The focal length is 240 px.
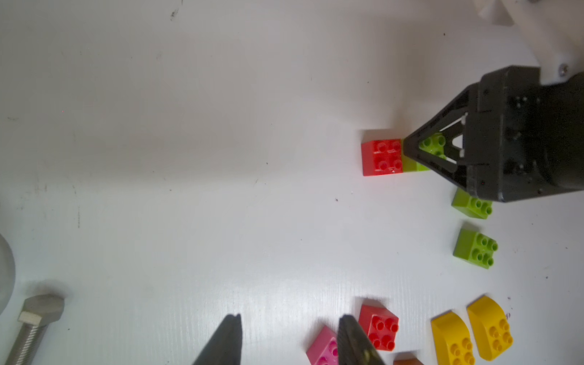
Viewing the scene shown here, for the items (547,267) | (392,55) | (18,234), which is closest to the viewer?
(18,234)

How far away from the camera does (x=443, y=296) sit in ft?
0.904

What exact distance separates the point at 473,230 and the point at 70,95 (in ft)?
1.365

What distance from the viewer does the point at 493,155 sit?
0.148m

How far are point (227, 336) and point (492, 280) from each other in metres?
0.351

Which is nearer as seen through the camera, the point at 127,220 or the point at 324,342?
the point at 127,220

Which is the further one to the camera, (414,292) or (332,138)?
(414,292)

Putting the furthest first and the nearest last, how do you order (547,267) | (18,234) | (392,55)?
(547,267), (392,55), (18,234)

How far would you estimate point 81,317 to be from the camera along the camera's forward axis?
185mm

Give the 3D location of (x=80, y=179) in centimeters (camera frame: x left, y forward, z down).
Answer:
(16.4, 18.7, -0.2)

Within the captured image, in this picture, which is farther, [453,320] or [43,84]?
[453,320]

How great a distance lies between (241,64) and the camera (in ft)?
0.724

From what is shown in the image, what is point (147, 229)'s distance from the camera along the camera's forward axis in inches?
7.81

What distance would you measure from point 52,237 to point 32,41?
0.137 metres

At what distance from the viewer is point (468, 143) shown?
0.163 m

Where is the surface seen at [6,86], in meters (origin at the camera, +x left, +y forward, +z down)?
(0.208, 0.176, -0.065)

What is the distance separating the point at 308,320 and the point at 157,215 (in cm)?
16.6

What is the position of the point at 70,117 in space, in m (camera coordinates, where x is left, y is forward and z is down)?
(0.170, 0.186, -0.046)

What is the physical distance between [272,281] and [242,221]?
0.061m

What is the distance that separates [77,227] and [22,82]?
10.7cm

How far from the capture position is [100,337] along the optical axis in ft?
0.617

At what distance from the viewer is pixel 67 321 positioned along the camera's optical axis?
0.183 metres

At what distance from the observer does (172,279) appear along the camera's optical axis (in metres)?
0.203
